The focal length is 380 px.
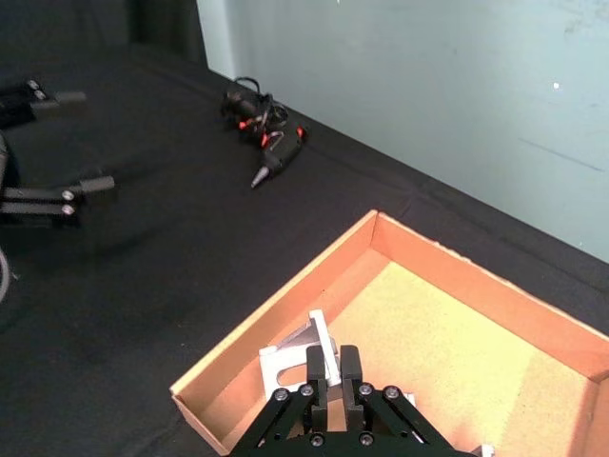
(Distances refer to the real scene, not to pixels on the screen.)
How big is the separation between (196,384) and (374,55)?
66.3cm

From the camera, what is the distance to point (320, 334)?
162 mm

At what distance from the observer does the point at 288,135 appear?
1.369 feet

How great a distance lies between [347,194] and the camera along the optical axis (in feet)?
1.268

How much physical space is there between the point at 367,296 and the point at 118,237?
0.720 ft

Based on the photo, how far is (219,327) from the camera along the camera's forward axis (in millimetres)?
270

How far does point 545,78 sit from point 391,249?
1.351 feet

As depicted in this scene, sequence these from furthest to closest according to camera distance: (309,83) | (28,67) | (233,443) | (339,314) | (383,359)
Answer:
1. (309,83)
2. (28,67)
3. (339,314)
4. (383,359)
5. (233,443)

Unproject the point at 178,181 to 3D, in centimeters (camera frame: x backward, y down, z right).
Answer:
(-38.7, -4.9, -12.9)

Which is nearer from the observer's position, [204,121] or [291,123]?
[291,123]

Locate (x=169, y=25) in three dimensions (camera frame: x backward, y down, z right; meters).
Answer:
(-0.768, -0.421, -0.276)

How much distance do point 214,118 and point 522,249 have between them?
15.04 inches

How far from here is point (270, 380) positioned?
0.168 m

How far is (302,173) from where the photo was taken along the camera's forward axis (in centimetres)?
40.8

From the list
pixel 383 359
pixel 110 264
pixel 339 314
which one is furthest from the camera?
pixel 110 264

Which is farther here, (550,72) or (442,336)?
(550,72)

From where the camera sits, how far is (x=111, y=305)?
0.911 feet

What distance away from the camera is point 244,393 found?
0.774 feet

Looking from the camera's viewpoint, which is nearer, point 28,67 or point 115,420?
point 115,420

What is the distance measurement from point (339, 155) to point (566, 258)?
0.248m

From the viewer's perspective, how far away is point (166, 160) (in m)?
0.411

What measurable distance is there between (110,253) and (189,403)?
161mm

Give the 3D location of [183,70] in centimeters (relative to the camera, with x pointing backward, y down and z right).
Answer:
(-58.2, -24.7, -18.8)
